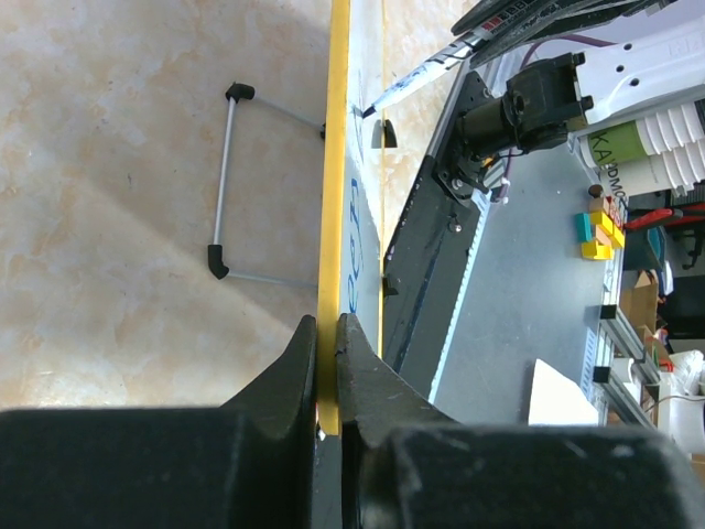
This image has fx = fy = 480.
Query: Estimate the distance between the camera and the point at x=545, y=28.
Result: Estimated at 22.4 cm.
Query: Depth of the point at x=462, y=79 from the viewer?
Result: I'd estimate 62.8 cm.
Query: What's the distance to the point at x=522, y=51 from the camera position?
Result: Its depth is about 79.0 cm.
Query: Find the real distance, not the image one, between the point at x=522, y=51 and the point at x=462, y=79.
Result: The distance is about 23.8 cm.
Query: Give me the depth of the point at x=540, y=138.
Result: 52.3 cm, roughly.
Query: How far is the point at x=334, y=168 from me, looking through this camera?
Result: 14.9 cm.
